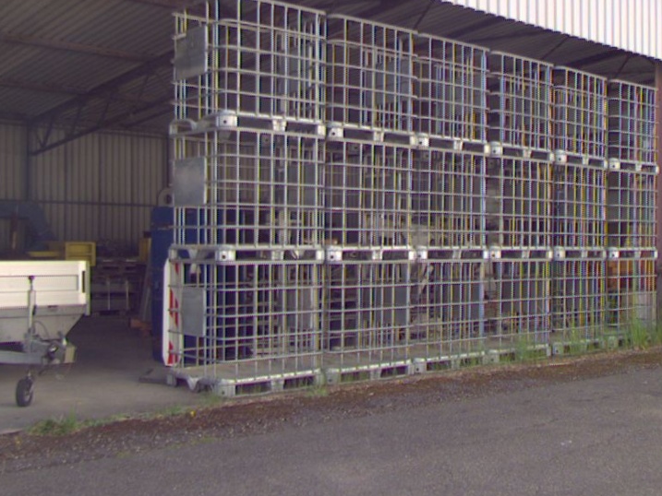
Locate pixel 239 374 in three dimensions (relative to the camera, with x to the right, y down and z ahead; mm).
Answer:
(-828, 1095, 8262)

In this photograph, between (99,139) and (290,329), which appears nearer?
(290,329)

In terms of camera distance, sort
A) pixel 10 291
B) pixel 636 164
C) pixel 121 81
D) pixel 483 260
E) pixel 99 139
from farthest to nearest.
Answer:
pixel 99 139 > pixel 121 81 > pixel 636 164 > pixel 483 260 > pixel 10 291

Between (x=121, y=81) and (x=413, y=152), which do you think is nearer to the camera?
(x=413, y=152)

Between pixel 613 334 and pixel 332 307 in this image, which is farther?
pixel 613 334

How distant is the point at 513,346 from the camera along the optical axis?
10.5 m

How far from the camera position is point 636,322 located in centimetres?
1223

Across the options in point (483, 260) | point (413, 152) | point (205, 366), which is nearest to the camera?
point (205, 366)

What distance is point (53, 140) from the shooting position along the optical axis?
21.9 meters

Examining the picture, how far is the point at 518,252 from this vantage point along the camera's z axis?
10.8 meters

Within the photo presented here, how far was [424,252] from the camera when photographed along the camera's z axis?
9490 mm

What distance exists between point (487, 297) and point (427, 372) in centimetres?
129

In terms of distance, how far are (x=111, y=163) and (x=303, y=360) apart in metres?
15.2

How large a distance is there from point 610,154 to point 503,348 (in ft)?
14.3

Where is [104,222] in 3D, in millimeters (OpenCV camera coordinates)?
(-5661, -620, 22799)

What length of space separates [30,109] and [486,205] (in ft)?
42.8

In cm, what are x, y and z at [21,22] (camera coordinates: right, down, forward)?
(-511, -359, 1501)

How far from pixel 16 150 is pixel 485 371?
592 inches

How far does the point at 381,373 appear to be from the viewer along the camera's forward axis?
363 inches

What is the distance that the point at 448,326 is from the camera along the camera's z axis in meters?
11.3

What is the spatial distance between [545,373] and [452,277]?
1565 mm

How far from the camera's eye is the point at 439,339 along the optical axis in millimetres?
10992

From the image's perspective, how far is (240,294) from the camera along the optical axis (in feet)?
30.6
